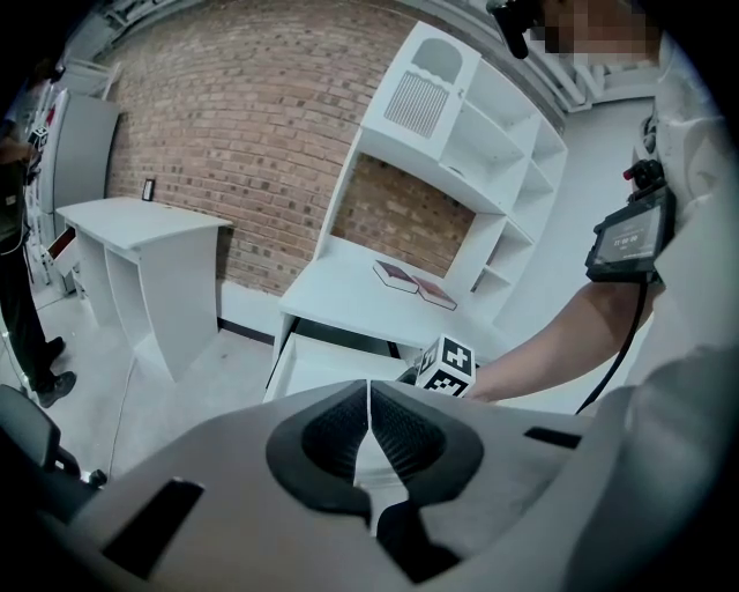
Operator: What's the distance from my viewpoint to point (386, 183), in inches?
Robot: 31.9 in
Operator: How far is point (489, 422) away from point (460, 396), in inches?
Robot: 8.2 in
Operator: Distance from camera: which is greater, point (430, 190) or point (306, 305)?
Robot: point (430, 190)
